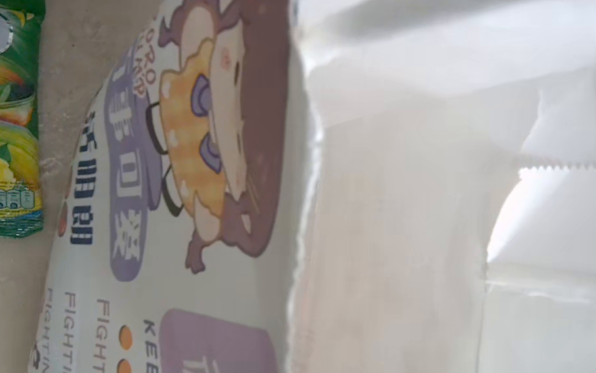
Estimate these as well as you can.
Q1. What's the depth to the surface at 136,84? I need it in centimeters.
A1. I'd say 14.3 cm.

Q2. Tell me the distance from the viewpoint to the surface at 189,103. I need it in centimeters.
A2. Somewhere near 11.2 cm.

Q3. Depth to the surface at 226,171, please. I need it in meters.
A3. About 0.098 m from the camera.

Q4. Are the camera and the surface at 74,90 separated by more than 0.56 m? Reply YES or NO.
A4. NO

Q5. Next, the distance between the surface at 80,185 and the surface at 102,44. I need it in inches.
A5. roughly 8.7 in

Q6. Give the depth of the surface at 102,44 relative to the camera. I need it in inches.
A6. Somewhere near 14.1 in.

